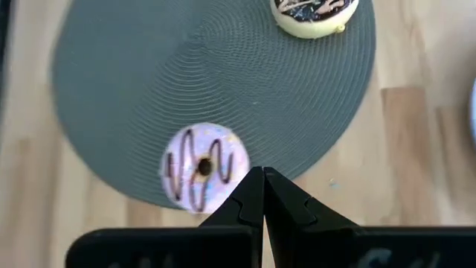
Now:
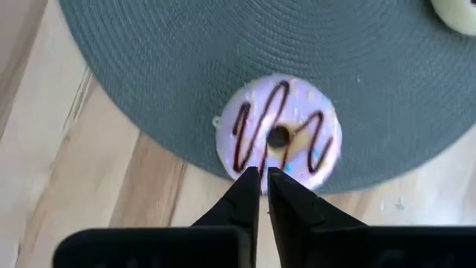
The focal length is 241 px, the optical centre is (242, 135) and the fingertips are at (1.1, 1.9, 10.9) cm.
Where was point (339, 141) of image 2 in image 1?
[240, 153]
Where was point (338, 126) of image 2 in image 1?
[238, 143]
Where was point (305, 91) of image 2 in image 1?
[203, 130]
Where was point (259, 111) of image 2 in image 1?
[178, 155]
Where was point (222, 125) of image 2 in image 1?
[161, 173]
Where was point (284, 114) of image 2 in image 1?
[196, 150]
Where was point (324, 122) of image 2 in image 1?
[222, 145]
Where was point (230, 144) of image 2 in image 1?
[167, 183]
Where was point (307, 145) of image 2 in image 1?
[216, 165]
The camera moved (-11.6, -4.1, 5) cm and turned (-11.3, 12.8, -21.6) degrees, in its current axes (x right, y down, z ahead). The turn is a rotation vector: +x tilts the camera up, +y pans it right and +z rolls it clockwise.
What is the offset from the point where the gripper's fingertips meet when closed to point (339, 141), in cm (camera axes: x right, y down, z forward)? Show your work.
In image 1: (240, 153)
Lens distortion: small
Without the rotation = (240, 153) rotated by (11.3, -12.8, 21.6) degrees = (188, 94)
Shift in x = 188 - 339 = -151 px
Pixels from centre = 188 - 242 = -54 px
Depth = (focal length × move right - pixels from centre × move ahead) / shift = (241 × (-11.6) - (-54) × 5) / (-151) = (-2795.6 - (-270)) / (-151) = -2525.6 / (-151) = 16.7 cm
Right of the camera = (x - centre x) × depth / focal length = (339 - 242) × 16.7 / 241 = 6.7 cm
Down from the camera = (y - centre y) × depth / focal length = (141 - 135) × 16.7 / 241 = 0.4 cm
Offset = (right, down, depth) - fingertips = (6.7, 0.4, 16.7) - (1.1, 1.9, 10.9) = (5.6, -1.5, 5.8) cm
Would closing now pinch that exact spot? no
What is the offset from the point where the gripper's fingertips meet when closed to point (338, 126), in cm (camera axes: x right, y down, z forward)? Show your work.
In image 1: (238, 143)
Lens distortion: small
Without the rotation = (238, 143) rotated by (11.3, -12.8, 21.6) degrees = (190, 83)
Shift in x = 190 - 338 = -148 px
Pixels from centre = 190 - 242 = -52 px
Depth = (focal length × move right - pixels from centre × move ahead) / shift = (241 × (-11.6) - (-52) × 5) / (-148) = (-2795.6 - (-260)) / (-148) = -2535.6 / (-148) = 17.1 cm
Right of the camera = (x - centre x) × depth / focal length = (338 - 242) × 17.1 / 241 = 6.8 cm
Down from the camera = (y - centre y) × depth / focal length = (126 - 135) × 17.1 / 241 = -0.6 cm
Offset = (right, down, depth) - fingertips = (6.8, -0.6, 17.1) - (1.1, 1.9, 10.9) = (5.7, -2.5, 6.2) cm
Would closing now pinch that exact spot? no
